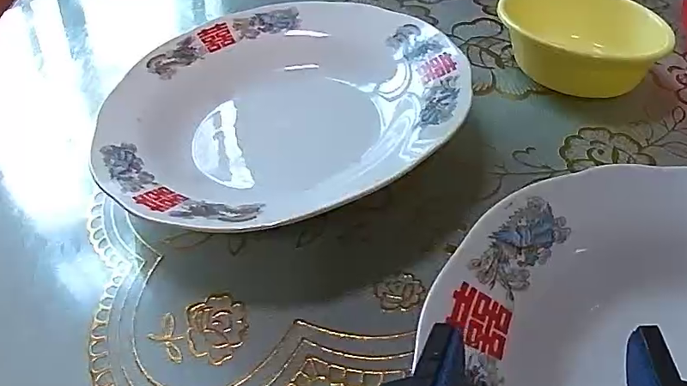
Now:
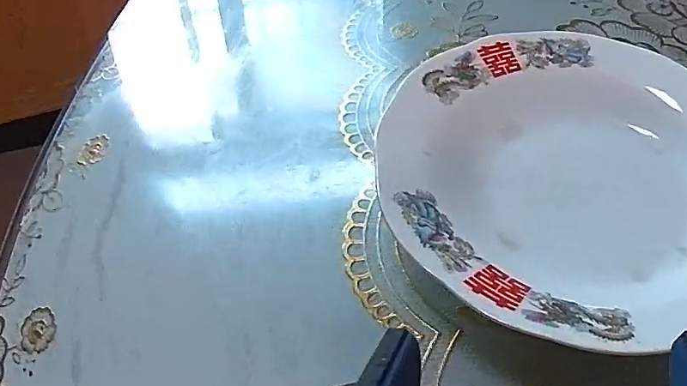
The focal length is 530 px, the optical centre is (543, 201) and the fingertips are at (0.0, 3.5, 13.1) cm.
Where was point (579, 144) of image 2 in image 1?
[281, 92]
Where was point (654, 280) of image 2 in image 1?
[323, 184]
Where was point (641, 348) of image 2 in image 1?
[256, 224]
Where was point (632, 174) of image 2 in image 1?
[326, 107]
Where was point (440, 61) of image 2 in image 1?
[165, 47]
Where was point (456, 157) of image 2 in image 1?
[166, 118]
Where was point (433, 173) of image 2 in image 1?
[142, 132]
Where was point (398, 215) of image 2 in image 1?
[100, 162]
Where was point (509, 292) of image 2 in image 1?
[167, 202]
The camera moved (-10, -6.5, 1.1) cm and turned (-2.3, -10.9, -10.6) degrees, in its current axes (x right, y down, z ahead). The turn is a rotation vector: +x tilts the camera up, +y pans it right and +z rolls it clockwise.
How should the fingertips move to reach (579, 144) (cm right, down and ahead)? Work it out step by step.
In image 1: (281, 92)
Lens distortion: too large to triangulate
Depth by eye ≈ 28.3 cm
Right of the camera = (x - centre x) · depth / focal length = (579 - 543) · 28.3 / 530 = 1.9 cm
Down from the camera = (y - centre y) · depth / focal length = (144 - 201) · 28.3 / 530 = -3.0 cm
Offset = (right, down, depth) - fingertips = (1.9, -3.0, 28.3) - (0.0, 3.5, 13.1) = (1.9, -6.5, 15.2) cm
If I closed now, would that point be between the fingertips? no
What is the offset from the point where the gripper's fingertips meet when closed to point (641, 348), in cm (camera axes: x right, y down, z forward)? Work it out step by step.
In image 1: (256, 224)
Lens distortion: too large to triangulate
Depth by eye ≈ 17.3 cm
Right of the camera ≈ 3.3 cm
Down from the camera ≈ 5.0 cm
Offset = (right, down, depth) - fingertips = (3.3, 5.0, 17.3) - (0.0, 3.5, 13.1) = (3.3, 1.5, 4.2) cm
If I closed now, would that point be between the fingertips? no
